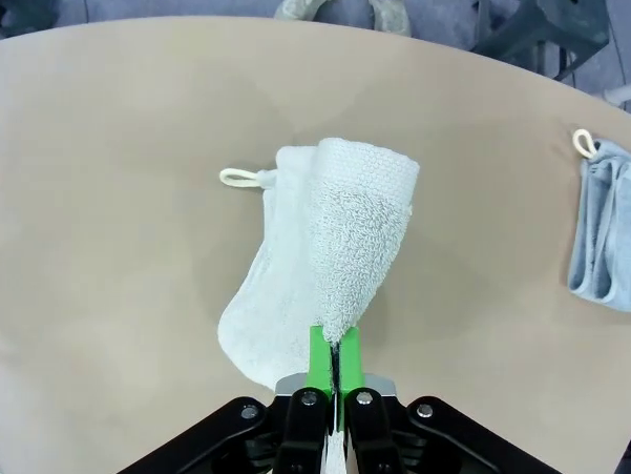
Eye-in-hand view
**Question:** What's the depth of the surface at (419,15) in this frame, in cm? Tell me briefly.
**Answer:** From the lens, the surface at (419,15) is about 112.2cm away.

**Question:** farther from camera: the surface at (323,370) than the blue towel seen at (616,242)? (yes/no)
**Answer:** no

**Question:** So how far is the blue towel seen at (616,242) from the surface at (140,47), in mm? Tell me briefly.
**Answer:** Going straight from the blue towel seen at (616,242) to the surface at (140,47) covers 492mm.

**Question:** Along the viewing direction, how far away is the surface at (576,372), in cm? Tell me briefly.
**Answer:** Measured from the camera, the surface at (576,372) is 32.6cm away.

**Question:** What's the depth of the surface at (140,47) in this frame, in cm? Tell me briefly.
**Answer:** Measured from the camera, the surface at (140,47) is 29.9cm away.

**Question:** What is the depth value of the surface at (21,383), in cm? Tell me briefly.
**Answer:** The z-distance from the camera to the surface at (21,383) is 32.9cm.

